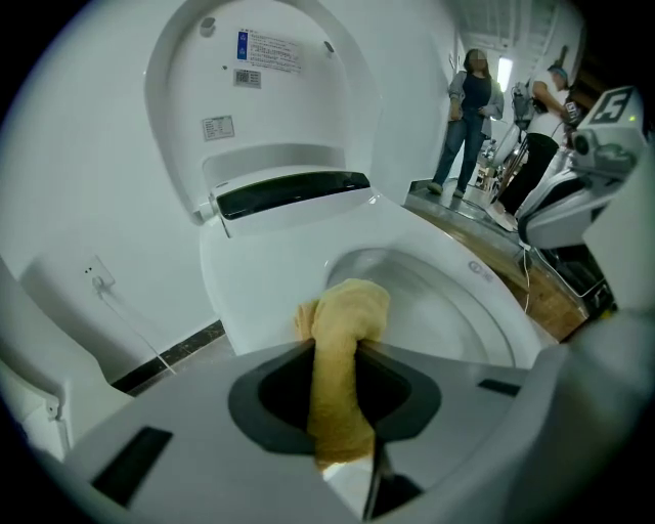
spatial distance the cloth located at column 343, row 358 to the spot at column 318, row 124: 15in
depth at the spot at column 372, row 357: 3in
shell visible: false
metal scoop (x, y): not in this picture
